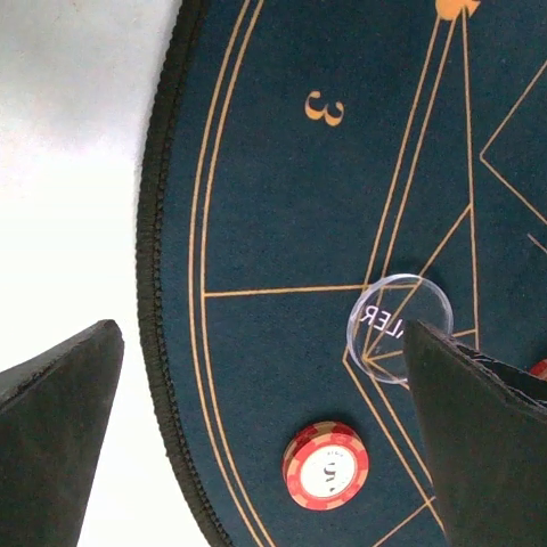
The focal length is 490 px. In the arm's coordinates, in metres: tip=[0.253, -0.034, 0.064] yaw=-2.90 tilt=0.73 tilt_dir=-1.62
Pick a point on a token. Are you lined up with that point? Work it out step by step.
Token: at (324, 458)
Spot straight below the gripper: (226, 293)
Gap right in the image ~ 0.043 m
Gap up in the image ~ -0.077 m
Image right, in the arm's axes = (cos(yaw), sin(yaw)) = (cos(-2.90), sin(-2.90)) = (-0.971, -0.239)
Image up, in the arm's axes = (-sin(yaw), cos(yaw)) = (0.239, -0.971)
Move = gap right * image right + gap up * image up = 0.043 * (-0.971, -0.239) + (-0.077) * (0.239, -0.971) = (-0.060, 0.064) m
Goal = tip + move = (0.253, -0.034) + (-0.060, 0.064) = (0.193, 0.030) m
Length of the move = sqrt((-0.060)**2 + 0.064**2) = 0.088 m
Lined up (within 0.02 m)? 0.088 >= 0.02, so no
